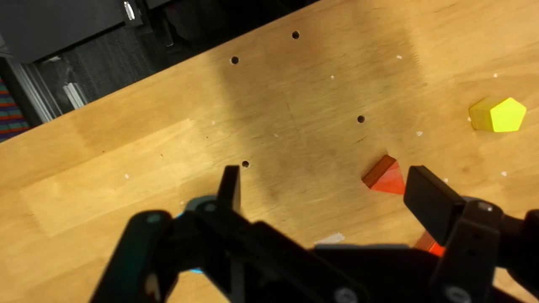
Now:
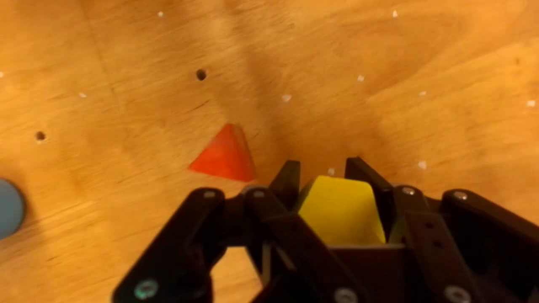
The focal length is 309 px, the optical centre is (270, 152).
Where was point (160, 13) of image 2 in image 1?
[332, 76]
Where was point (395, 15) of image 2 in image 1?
[495, 76]
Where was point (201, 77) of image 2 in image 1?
[361, 121]
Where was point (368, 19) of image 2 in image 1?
[478, 79]
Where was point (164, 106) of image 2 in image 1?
[334, 141]
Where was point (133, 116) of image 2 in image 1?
[312, 148]
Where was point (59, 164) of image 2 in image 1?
[260, 182]
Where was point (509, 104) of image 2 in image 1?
out of view
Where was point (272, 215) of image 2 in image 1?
on the gripper
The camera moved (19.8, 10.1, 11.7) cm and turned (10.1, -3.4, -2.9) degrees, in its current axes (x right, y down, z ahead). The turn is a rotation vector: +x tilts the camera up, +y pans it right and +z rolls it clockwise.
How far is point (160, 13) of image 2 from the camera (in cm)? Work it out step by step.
Same point in image 1: (332, 76)
Lens distortion: small
Corrected for the turn = (332, 76) rotated by (-10.1, 3.4, 2.9) degrees = (352, 135)
Parallax in x = 352 - 160 = 192 px
Pixels from centre = 352 - 270 = 82 px
Depth = (focal length * move right - pixels from centre * move ahead) / parallax = (309 * 19.8 - 82 * 11.7) / 192 = (6118.2 - 959.4) / 192 = 5158.8 / 192 = 26.9 cm
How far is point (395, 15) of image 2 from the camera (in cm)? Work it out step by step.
Same point in image 1: (495, 76)
Lens distortion: small
Corrected for the turn = (495, 76) rotated by (-10.1, 3.4, 2.9) degrees = (521, 142)
Parallax in y = 142 - 15 = 127 px
Pixels from centre = 142 - 152 = -10 px
Depth = (focal length * move down - pixels from centre * move ahead) / parallax = (309 * 10.1 - (-10) * 11.7) / 127 = (3120.9 - (-117)) / 127 = 3237.9 / 127 = 25.5 cm
